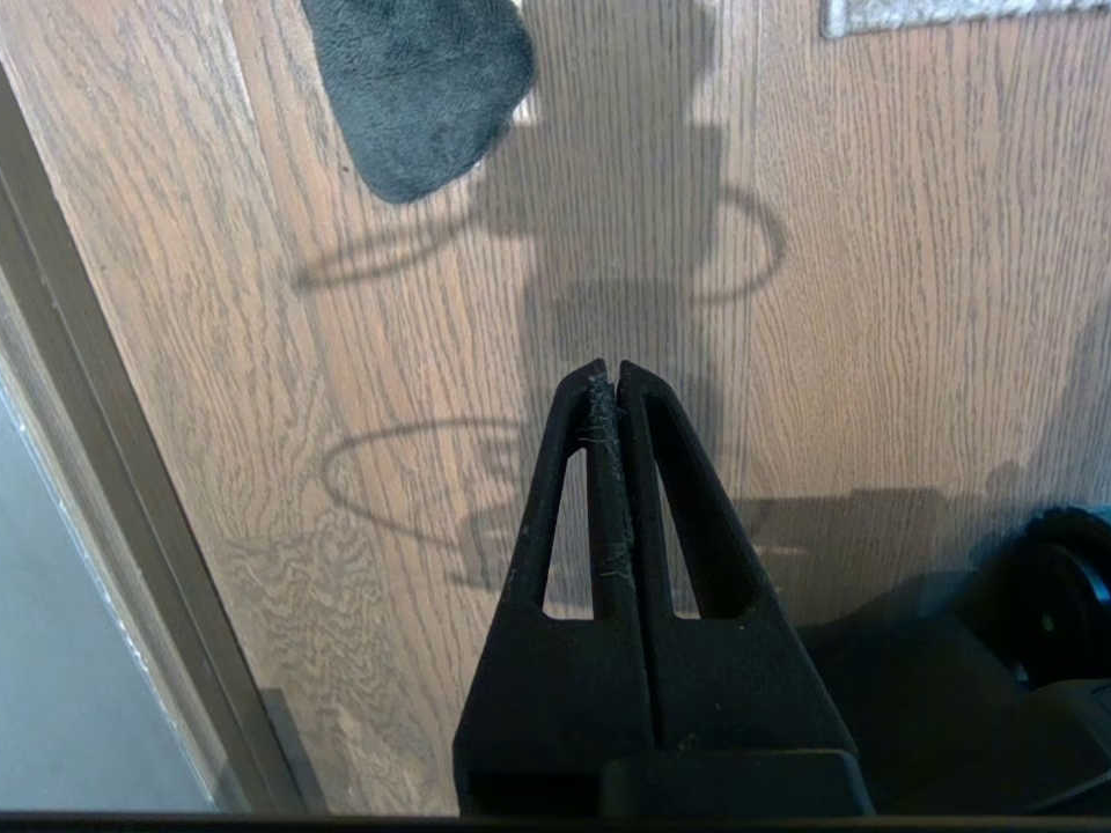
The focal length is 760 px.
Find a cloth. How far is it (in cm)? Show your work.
Position in the image: (419, 86)
Edges: (329, 102), (520, 102)
Apparent size = 520 - 329 = 191 px
True size ≈ 8.9 cm
Distance = focal length · true size / apparent size = 760 · 8.9 / 191 = 35.4 cm
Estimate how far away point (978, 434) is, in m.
0.470
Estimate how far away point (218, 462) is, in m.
0.480
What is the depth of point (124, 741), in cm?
45.4
